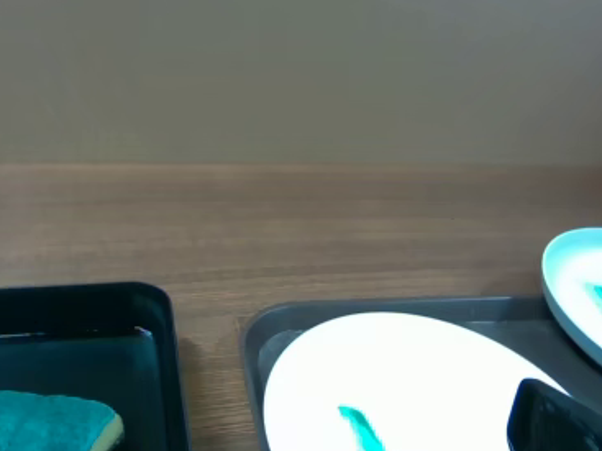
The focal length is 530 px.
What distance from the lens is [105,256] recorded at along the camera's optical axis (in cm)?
43.0

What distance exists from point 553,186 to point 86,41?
57.3cm

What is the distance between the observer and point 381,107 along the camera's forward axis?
64.1 centimetres

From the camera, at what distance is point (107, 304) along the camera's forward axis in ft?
1.088

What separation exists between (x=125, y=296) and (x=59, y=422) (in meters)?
0.100

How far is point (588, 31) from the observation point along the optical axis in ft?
2.181

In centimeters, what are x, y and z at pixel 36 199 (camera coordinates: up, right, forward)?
(2.6, -25.7, 49.5)

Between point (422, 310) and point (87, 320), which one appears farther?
point (422, 310)

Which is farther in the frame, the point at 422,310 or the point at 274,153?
the point at 274,153

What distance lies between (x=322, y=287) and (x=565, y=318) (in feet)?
0.576

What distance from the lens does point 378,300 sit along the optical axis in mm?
407

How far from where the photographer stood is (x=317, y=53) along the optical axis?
22.99 inches

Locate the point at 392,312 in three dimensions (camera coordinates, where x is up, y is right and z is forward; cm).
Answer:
(-6.5, 6.7, 40.7)

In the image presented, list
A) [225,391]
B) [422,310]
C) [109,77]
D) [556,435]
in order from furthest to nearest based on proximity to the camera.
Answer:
1. [109,77]
2. [422,310]
3. [225,391]
4. [556,435]

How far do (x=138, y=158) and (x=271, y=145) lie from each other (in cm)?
15.4

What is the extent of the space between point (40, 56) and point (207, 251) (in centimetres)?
26.5

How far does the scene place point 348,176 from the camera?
25.09 inches

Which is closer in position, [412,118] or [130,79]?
[130,79]

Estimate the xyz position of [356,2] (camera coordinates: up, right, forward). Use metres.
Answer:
(0.235, 0.058, 0.567)

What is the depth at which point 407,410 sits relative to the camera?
32.8 centimetres

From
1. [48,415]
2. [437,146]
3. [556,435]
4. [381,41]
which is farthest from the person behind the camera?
[437,146]

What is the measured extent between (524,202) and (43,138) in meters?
0.542

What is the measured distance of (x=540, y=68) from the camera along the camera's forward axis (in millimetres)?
673
